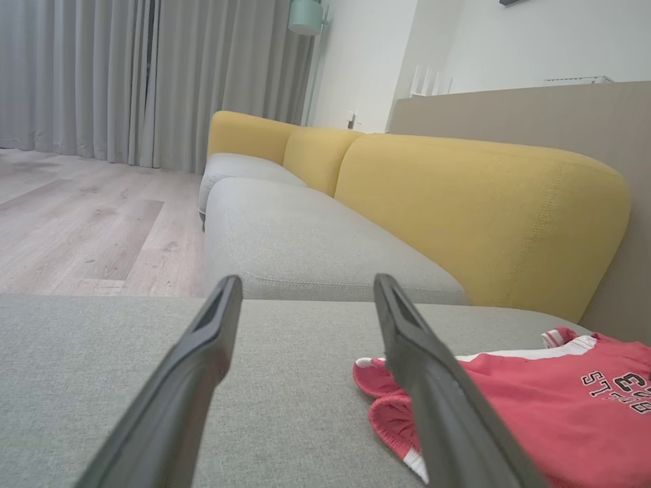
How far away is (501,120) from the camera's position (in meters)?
1.205

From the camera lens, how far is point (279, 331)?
0.350 meters

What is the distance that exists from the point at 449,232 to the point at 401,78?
127.8 centimetres

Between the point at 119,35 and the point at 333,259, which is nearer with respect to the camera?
the point at 333,259

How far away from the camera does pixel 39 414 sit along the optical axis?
0.192 metres

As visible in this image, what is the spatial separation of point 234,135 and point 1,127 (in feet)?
7.055

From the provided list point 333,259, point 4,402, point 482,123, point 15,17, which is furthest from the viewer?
point 15,17

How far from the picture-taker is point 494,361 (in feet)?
1.061

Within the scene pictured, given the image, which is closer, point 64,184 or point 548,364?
point 548,364

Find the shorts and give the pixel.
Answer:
(556,413)

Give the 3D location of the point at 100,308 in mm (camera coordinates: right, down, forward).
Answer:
(-241, 69, 335)

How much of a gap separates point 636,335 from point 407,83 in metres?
1.578

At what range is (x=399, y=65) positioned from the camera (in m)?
1.852

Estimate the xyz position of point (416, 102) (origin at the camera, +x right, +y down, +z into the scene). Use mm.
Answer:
(446, -704, 1697)

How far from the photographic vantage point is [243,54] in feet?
10.604

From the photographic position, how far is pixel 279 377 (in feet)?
0.904

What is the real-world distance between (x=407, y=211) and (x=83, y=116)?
3.268 meters

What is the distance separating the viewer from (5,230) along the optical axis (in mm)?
1237
